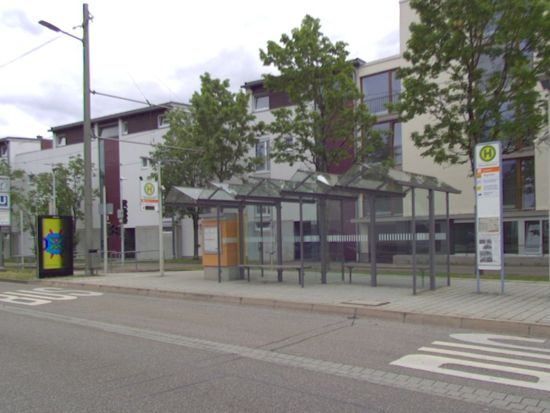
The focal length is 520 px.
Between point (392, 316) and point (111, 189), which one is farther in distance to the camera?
point (111, 189)

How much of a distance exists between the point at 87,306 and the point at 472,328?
8821 millimetres

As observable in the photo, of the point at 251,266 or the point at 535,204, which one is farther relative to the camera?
the point at 535,204

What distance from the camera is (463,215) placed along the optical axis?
78.9ft

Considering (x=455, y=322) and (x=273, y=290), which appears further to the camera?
(x=273, y=290)

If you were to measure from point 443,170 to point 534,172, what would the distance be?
4455 mm

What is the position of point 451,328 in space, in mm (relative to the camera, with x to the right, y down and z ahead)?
(2794, 1892, 8119)

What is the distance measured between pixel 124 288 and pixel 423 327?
920 centimetres

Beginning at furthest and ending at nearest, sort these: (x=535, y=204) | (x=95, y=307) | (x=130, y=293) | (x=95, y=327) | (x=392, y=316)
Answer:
1. (x=535, y=204)
2. (x=130, y=293)
3. (x=95, y=307)
4. (x=95, y=327)
5. (x=392, y=316)

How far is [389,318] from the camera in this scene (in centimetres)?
891

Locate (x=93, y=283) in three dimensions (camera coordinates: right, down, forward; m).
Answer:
(-5.80, 2.39, 16.26)

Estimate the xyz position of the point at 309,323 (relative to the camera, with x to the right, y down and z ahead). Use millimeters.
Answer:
(604, 1998, 9000)

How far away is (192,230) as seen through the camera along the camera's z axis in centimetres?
3649

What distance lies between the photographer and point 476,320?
8.05 meters

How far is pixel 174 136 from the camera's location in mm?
31560

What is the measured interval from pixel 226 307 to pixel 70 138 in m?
36.5

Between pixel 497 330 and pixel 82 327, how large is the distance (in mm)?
7168

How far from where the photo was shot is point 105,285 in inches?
606

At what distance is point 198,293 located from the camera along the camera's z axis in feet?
40.9

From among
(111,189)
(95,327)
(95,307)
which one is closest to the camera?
(95,327)

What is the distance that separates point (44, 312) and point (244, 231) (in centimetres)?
623

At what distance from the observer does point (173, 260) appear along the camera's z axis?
1433 inches

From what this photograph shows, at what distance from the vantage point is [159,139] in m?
37.7
